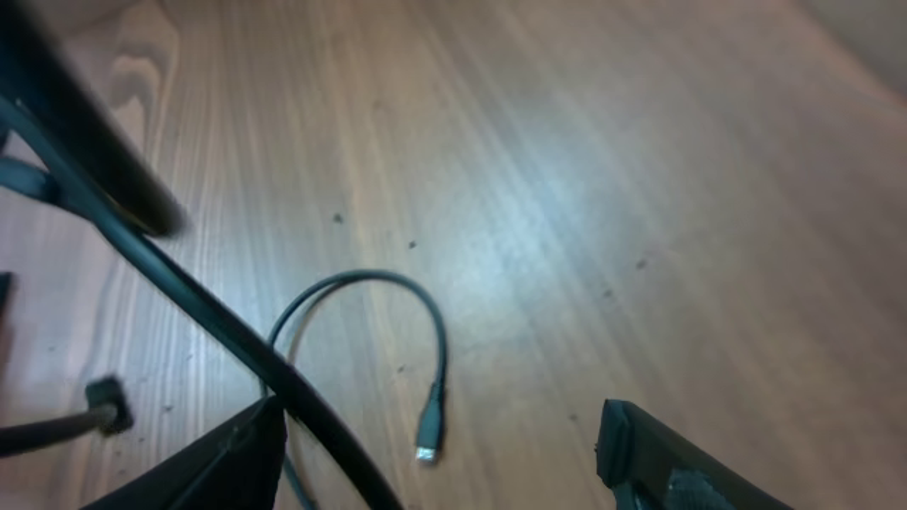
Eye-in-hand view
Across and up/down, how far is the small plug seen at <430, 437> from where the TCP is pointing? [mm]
12 mm to the left, 145 mm down
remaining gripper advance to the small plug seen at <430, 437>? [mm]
134 mm
